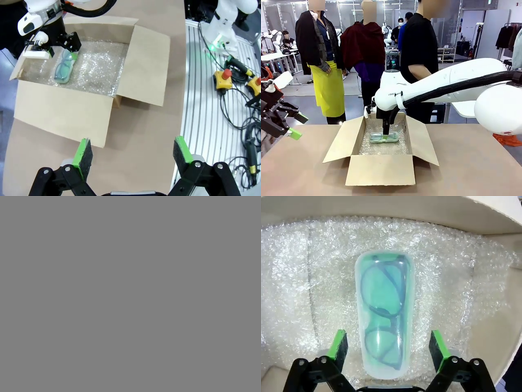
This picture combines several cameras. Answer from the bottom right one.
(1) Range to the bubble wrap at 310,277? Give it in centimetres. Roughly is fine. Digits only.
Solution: 16
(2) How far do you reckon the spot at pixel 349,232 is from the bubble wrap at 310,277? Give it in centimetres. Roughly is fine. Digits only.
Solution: 7
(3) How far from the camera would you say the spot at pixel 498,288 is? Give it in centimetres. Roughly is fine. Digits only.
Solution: 14
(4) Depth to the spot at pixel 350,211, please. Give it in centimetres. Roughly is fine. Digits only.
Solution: 13
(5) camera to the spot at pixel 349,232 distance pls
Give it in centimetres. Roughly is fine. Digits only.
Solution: 15
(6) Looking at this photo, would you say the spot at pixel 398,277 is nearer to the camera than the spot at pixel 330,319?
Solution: yes
